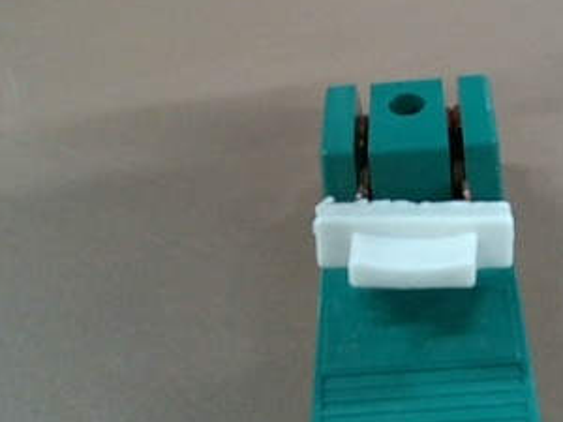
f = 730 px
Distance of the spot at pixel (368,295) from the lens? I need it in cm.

It's 15.5 centimetres away.

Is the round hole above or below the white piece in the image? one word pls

Above

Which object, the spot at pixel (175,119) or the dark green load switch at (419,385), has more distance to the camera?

The spot at pixel (175,119) is farther.

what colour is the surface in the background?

greyish brown

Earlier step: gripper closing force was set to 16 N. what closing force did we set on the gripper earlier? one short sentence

The gripper closing force was set to 16 N.

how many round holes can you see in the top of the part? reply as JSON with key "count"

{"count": 1}

